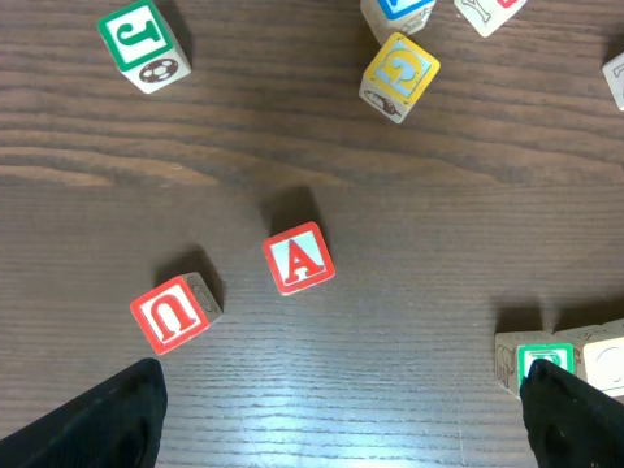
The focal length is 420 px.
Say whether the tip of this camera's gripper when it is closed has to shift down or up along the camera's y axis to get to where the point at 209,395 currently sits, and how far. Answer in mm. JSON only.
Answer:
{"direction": "down", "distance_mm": 58}

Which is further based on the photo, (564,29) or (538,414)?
(564,29)

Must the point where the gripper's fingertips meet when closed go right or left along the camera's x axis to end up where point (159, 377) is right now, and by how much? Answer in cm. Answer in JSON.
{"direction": "left", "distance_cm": 4.0}

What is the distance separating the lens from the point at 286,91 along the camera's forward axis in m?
0.25

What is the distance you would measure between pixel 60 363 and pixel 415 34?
0.914ft

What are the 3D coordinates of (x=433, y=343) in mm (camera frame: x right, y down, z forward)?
(71, 64, 241)

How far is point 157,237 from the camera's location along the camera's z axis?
0.25 meters

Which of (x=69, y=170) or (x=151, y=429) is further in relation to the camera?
(x=69, y=170)

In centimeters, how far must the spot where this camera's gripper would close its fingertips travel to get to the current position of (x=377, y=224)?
15.7

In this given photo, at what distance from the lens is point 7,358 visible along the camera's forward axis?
24.7 cm

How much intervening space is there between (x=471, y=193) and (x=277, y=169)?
0.375ft

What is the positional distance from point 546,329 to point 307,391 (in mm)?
145

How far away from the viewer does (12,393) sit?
0.807 ft

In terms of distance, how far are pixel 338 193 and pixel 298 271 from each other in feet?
0.19

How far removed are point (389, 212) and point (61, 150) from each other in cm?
19.1

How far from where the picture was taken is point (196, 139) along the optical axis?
0.25m

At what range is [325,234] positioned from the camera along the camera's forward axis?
0.24 m

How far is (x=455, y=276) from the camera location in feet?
0.79

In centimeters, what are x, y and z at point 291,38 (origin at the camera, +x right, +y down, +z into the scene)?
(-1.1, -11.5, 24.8)

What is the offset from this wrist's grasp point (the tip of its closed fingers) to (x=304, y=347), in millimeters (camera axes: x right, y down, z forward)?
(-9, 31, 148)

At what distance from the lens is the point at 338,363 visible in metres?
0.24

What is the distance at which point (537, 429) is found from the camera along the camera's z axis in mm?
86

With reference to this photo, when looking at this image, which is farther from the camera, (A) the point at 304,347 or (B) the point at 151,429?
(A) the point at 304,347

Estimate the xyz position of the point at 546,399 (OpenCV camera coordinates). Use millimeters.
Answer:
(47, 34, 82)

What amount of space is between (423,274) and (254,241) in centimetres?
10.0
